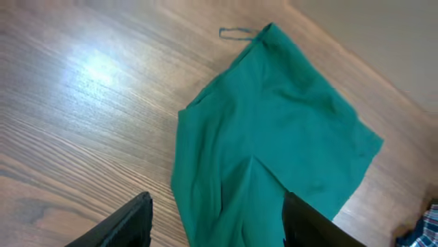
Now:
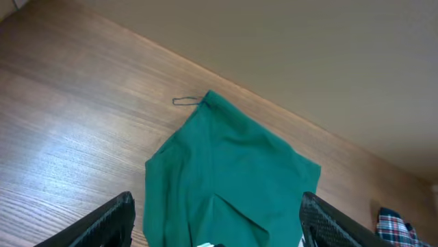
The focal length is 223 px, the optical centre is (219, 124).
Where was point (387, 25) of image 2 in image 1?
out of view
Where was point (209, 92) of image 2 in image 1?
[270, 26]
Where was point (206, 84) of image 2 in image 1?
[266, 12]
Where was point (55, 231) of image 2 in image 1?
[80, 174]
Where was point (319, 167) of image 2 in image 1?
[382, 140]
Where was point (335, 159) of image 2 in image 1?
[403, 134]
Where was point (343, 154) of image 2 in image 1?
[416, 129]
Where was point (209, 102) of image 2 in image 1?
[267, 40]
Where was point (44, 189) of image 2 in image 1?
[66, 128]
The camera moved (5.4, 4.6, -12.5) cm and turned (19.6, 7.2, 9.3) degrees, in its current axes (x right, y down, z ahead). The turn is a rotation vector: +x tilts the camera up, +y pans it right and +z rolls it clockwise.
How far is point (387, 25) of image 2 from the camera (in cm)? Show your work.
Same point in image 1: out of view, so can't triangulate
Depth by eye ~ 45.9 cm
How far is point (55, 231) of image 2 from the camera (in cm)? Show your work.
Same point in image 1: (80, 174)
Lens distortion: small
With the camera's turn undone = (80, 174) rotated by (-19.6, -7.2, -9.3) degrees = (26, 309)
Parallax in y = 309 - 231 = 78 px
Pixels from centre = 309 - 124 = 185 px
Depth = (focal length * move down - pixels from centre * move ahead) / parallax = (223 * 4.6 - 185 * (-12.5)) / 78 = (1025.8 - (-2312.5)) / 78 = 3338.3 / 78 = 42.8 cm
